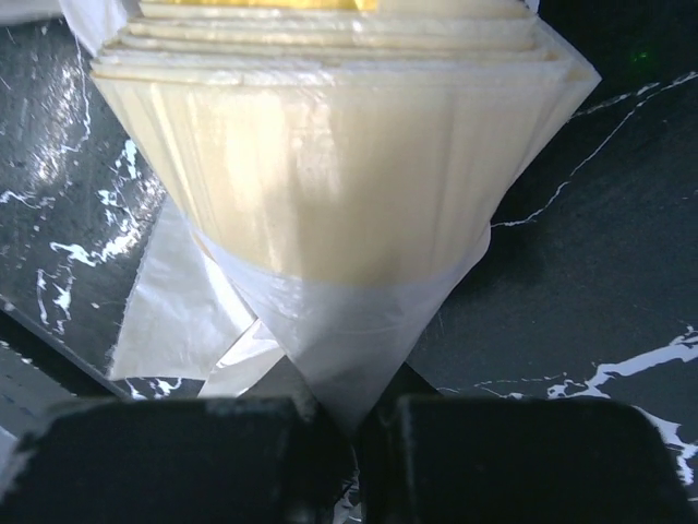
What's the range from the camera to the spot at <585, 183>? approx. 104 mm
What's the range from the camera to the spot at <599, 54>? approx. 89 mm
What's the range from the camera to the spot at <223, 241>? approx. 71 mm
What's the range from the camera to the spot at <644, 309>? approx. 116 mm
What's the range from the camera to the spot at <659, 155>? approx. 95 mm
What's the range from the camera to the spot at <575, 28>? approx. 88 mm
